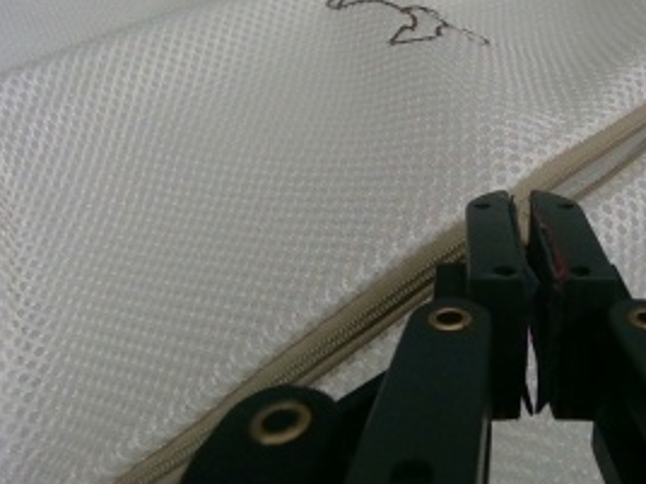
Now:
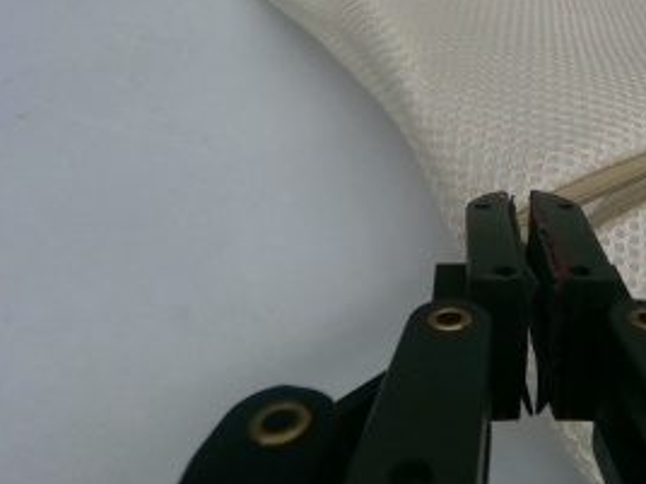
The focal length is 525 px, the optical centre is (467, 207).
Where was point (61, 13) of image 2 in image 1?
out of view
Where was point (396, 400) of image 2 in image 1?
on the gripper
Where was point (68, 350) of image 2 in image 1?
out of view
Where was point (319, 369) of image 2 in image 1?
out of view
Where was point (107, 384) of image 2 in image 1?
out of view
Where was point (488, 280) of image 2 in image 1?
on the gripper
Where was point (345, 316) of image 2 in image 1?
out of view
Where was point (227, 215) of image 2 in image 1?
out of view
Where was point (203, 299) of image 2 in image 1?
out of view
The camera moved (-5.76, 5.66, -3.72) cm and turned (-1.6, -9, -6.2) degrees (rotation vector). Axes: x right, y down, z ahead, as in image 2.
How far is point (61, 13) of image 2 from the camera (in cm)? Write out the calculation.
In image 1: out of view, so can't triangulate
Depth ≈ 26.1 cm
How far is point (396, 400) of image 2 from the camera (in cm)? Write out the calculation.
In image 1: it moves with the camera, so can't triangulate
Depth ≈ 5.8 cm
